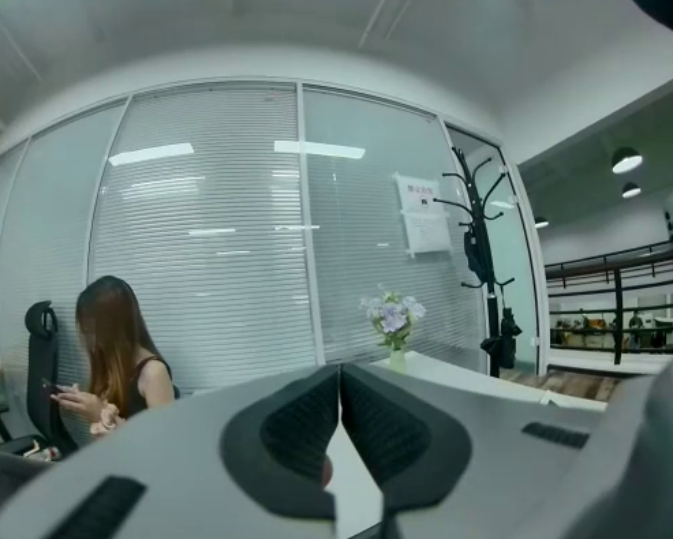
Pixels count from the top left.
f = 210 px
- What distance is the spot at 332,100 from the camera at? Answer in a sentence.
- The scene depth at the spot at 332,100 is 39.3 in.
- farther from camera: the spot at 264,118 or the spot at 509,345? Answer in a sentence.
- Checking the spot at 264,118 against the spot at 509,345, the farther from the camera turns out to be the spot at 264,118.
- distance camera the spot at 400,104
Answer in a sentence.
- As far as I can tell, the spot at 400,104 is 44.7 in from the camera.
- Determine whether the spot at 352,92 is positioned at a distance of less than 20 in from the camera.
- no
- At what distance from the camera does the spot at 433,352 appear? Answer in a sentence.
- The camera sees the spot at 433,352 at a depth of 39.5 in.
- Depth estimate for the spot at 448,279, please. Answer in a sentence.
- The spot at 448,279 sits 42.4 in from the camera.
